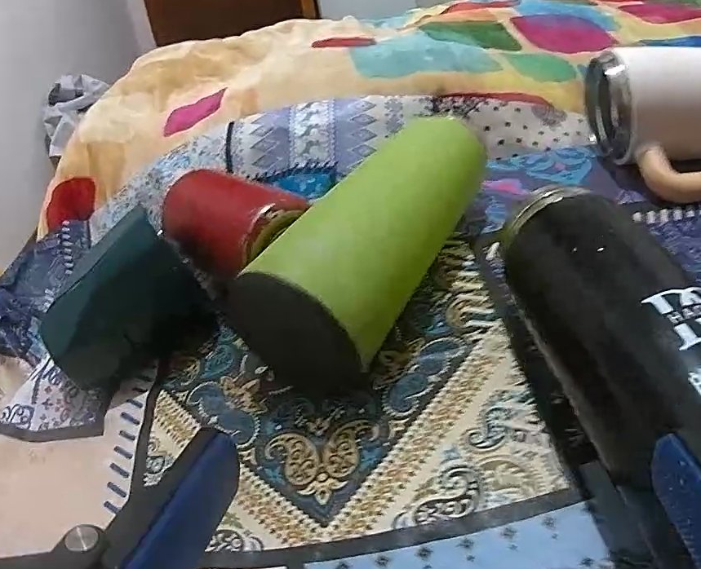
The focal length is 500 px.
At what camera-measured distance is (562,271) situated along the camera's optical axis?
0.513 feet

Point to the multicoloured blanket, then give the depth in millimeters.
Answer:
(529,26), 689 millimeters

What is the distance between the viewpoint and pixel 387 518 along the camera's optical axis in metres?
0.162

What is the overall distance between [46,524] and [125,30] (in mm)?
2736

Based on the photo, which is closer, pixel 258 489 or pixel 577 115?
pixel 258 489

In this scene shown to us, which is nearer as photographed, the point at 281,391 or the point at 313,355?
the point at 313,355

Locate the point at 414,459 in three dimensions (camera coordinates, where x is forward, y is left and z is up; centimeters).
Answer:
(17.9, -2.3, -6.5)

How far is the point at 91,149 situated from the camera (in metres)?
0.644

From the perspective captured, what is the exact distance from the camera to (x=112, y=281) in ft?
0.754

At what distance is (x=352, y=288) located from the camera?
0.617ft

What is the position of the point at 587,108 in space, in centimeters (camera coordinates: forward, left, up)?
(32.3, -16.9, 13.2)

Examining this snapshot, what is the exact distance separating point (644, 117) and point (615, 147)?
1.36 inches

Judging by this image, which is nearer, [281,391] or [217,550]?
[217,550]

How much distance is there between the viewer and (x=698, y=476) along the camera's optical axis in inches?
2.92

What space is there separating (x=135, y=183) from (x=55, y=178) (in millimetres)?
196

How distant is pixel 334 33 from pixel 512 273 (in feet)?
2.942

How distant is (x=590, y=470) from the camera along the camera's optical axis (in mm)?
153

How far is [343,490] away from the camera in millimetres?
176
